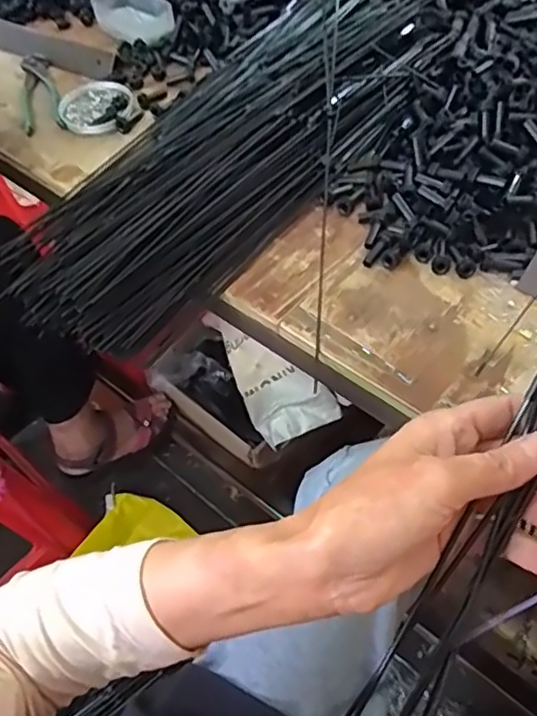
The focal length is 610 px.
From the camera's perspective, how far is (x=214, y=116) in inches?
27.37

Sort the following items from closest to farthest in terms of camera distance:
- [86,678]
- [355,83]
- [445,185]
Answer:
[86,678], [445,185], [355,83]

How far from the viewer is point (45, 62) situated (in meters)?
0.86

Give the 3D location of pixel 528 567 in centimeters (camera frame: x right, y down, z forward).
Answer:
(12.2, 9.9, 27.0)

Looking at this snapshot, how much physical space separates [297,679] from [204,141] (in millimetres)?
530

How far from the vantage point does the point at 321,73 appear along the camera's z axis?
27.08 inches

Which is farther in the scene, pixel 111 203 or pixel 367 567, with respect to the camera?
pixel 111 203

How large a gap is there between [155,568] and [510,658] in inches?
37.27

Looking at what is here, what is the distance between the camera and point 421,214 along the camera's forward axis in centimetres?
61.7

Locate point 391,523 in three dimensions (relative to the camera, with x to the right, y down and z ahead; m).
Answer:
(0.051, 0.069, 0.242)

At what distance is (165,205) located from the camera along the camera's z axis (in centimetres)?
62.2

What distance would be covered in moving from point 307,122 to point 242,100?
84 mm

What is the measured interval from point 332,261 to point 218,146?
17.1 centimetres

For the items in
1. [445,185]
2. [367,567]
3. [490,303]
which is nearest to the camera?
[367,567]

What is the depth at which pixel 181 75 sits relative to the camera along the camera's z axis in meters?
0.82

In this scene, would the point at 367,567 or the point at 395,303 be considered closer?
the point at 367,567

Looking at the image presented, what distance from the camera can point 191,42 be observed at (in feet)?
2.74

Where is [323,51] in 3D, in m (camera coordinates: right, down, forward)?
(0.062, -0.331, 0.710)

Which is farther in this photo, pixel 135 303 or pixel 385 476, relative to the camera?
pixel 135 303

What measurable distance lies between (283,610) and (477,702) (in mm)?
897

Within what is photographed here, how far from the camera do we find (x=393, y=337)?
0.55 meters

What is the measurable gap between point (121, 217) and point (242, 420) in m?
0.57

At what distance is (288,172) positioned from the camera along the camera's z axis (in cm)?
64.5
